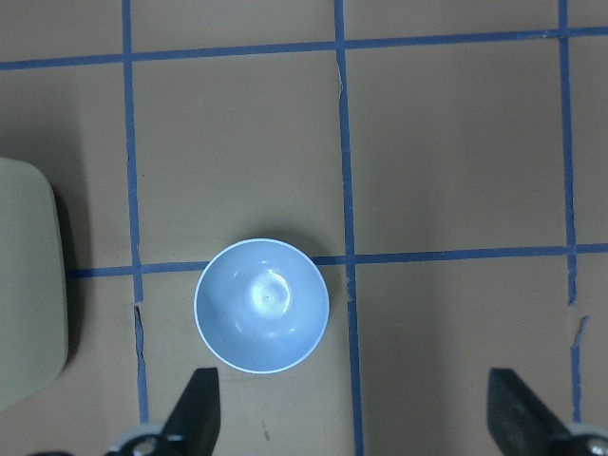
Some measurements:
In camera coordinates, the spot at pixel (448, 81) has a depth of 484 mm.
The scene depth at the spot at pixel (42, 265) is 459 mm.
The direct distance between the spot at pixel (30, 89) and the spot at pixel (280, 68) works out to 291 mm.
Measured from the camera, the spot at pixel (318, 296) is 459 mm away.
The spot at pixel (280, 68) appears at a camera distance of 493 mm.
The z-distance from the camera to the spot at pixel (136, 411) is 510 mm.
The distance between the lens and the spot at pixel (30, 89) is 508 mm.
The spot at pixel (414, 39) and the spot at pixel (136, 411) are 527 mm apart.
